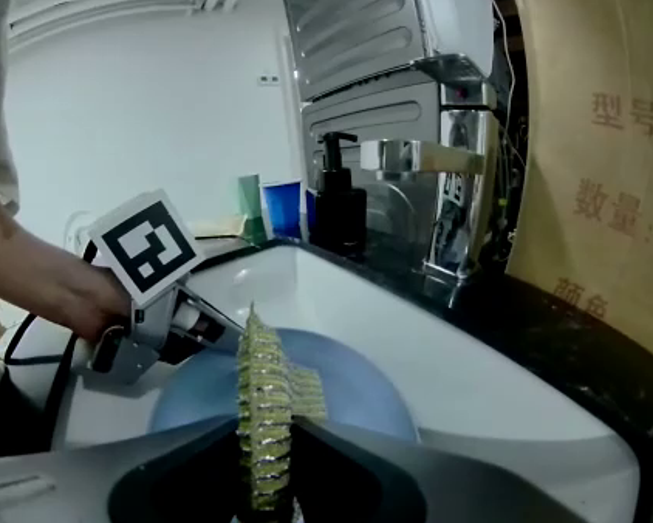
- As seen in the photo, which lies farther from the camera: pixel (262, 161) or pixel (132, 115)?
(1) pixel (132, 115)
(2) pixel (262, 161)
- 2
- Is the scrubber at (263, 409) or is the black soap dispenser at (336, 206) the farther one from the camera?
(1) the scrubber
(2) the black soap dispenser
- 2
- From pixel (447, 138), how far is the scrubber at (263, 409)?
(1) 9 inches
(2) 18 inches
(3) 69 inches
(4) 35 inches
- 1
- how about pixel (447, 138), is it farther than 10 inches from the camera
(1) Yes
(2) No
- 2
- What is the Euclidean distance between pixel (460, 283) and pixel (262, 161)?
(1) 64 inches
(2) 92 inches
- 2
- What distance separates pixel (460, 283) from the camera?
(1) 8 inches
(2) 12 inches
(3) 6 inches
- 1
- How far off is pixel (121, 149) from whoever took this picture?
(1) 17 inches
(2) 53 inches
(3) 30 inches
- 2
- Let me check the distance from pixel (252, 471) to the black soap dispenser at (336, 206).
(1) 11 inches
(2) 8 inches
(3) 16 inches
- 1
